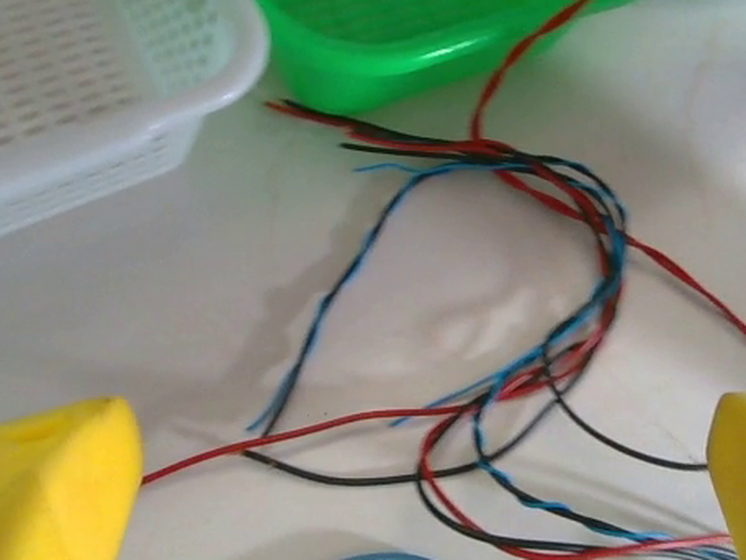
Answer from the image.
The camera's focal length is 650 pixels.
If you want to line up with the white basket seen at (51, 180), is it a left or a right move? left
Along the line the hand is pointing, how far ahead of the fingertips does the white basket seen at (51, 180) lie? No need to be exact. 5 in
